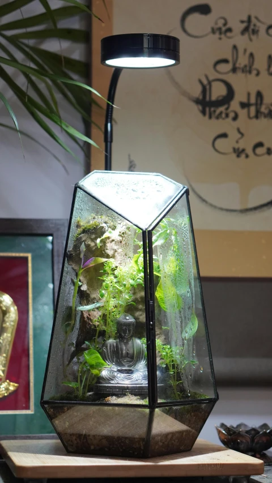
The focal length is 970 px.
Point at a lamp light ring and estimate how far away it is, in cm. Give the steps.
Location: (140, 50)
Edge pixels: (101, 51), (179, 50)
Apparent size = sqrt((179 - 101)^2 + (51 - 50)^2) = 78 px
Physical size: about 7.8 cm
Depth = focal length * physical size / apparent size = 970 * 7.8 / 78 = 97.0 cm
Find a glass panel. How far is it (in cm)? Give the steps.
Location: (100, 311)
Edge pixels: (98, 400), (101, 204)
Apparent size = sqrt((101 - 98)^2 + (400 - 204)^2) = 196 px
Physical size: about 18.5 cm
Depth = focal length * physical size / apparent size = 970 * 18.5 / 196 = 91.6 cm
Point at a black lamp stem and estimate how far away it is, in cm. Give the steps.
Location: (109, 119)
Edge pixels: (105, 170), (116, 68)
Apparent size = sqrt((116 - 105)^2 + (170 - 68)^2) = 103 px
Physical size: about 11.6 cm
Depth = focal length * physical size / apparent size = 970 * 11.6 / 103 = 109.2 cm
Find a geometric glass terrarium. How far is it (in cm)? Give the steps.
Location: (130, 323)
Edge pixels: (127, 456), (132, 173)
Apparent size = sqrt((132 - 127)^2 + (456 - 173)^2) = 283 px
Physical size: about 26.8 cm
Depth = focal length * physical size / apparent size = 970 * 26.8 / 283 = 91.9 cm
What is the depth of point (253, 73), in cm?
120.8
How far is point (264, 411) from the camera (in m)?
1.180
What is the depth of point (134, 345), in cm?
89.9
